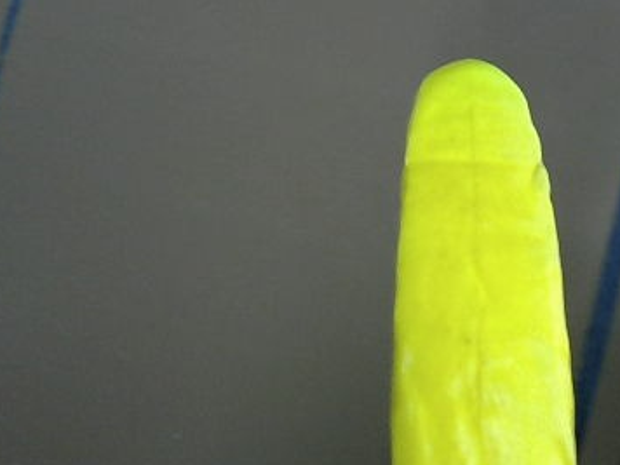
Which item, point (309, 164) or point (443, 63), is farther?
point (309, 164)

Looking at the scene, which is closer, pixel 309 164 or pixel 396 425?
pixel 396 425

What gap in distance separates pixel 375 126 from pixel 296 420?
0.538ft

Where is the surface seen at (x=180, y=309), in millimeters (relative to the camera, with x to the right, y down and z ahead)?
(-74, 44, 483)

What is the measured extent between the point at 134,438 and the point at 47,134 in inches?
7.71

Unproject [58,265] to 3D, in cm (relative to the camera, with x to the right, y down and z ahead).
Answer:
(-15.5, 1.9, 52.6)

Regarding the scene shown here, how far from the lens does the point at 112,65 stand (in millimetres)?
510

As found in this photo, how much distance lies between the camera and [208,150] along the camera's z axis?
0.477m

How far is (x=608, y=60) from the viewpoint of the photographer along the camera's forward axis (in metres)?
0.371

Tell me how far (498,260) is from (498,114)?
0.030 meters

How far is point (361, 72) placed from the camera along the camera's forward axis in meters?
0.432

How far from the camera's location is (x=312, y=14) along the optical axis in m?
0.446

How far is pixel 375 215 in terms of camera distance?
16.82 inches

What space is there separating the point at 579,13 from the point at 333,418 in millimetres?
245

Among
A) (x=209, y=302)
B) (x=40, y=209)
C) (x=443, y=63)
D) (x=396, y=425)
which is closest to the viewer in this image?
(x=396, y=425)

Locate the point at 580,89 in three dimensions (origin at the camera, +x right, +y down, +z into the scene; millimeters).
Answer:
(132, -69, 377)

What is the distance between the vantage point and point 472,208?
0.132 meters

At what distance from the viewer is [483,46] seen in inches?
15.76

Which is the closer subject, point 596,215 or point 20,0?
point 596,215

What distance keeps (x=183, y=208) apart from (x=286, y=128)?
0.264 ft

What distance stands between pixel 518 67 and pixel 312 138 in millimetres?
120

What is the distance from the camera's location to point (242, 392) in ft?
1.521

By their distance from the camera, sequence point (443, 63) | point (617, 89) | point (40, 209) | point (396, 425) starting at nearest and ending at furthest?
point (396, 425) → point (617, 89) → point (443, 63) → point (40, 209)
